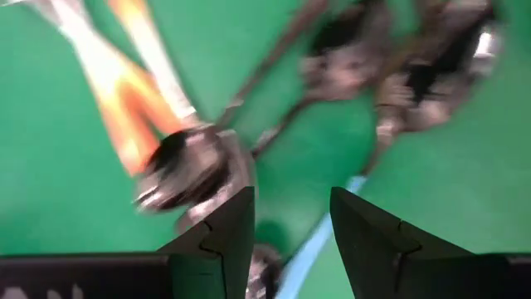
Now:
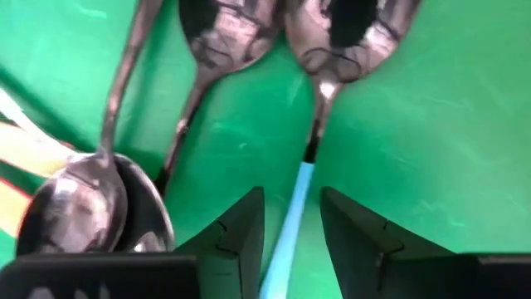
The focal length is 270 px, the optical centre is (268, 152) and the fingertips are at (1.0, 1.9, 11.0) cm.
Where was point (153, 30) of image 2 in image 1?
[282, 58]
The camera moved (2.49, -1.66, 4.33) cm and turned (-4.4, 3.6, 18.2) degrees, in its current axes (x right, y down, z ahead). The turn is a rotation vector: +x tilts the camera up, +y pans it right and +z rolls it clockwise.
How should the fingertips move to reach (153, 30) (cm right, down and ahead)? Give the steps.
Match in image 1: (282, 58)
Lens distortion: small
With the camera's turn undone = (282, 58) rotated by (4.4, -3.6, -18.2) degrees = (231, 37)
Disparity in x = 231 - 153 = 78 px
Pixels from centre = 231 - 268 = -37 px
Depth = (focal length · move right - pixels from centre · move ahead) / disparity = (270 · 2.49 - (-37) · 4.33) / 78 = (672.3 - (-160.21)) / 78 = 832.51 / 78 = 10.7 cm
Right of the camera = (x - centre x) · depth / focal length = (153 - 268) · 10.7 / 270 = -4.6 cm
Down from the camera = (y - centre y) · depth / focal length = (30 - 152) · 10.7 / 270 = -4.8 cm
Offset = (right, down, depth) - fingertips = (-4.6, -4.8, 10.7) - (1.0, 1.9, 11.0) = (-5.6, -6.7, -0.3) cm
Would closing now pinch that exact spot? no
